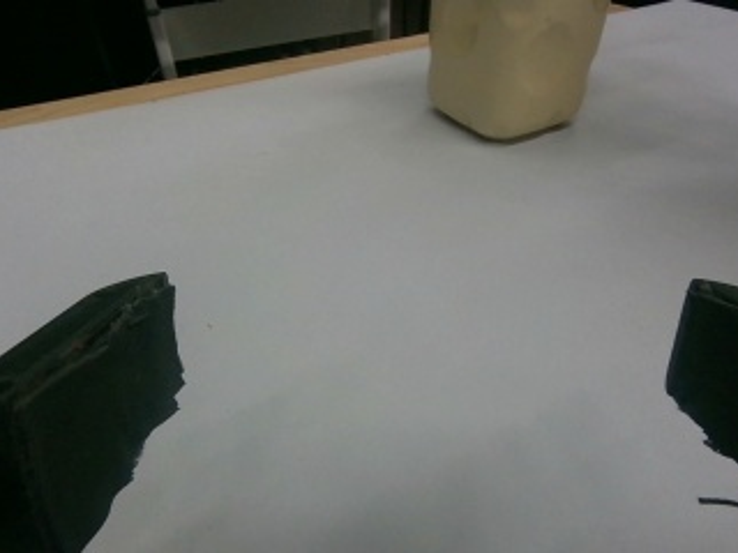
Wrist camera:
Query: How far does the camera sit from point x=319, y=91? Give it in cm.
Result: 38.1 centimetres.
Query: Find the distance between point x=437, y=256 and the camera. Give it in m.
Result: 0.229 metres.
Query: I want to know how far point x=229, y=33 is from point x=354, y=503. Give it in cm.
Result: 172.2 centimetres.
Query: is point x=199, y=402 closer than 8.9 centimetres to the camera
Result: Nope.
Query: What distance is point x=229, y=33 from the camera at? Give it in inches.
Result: 62.4 inches.
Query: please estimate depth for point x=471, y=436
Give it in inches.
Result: 6.3 inches.
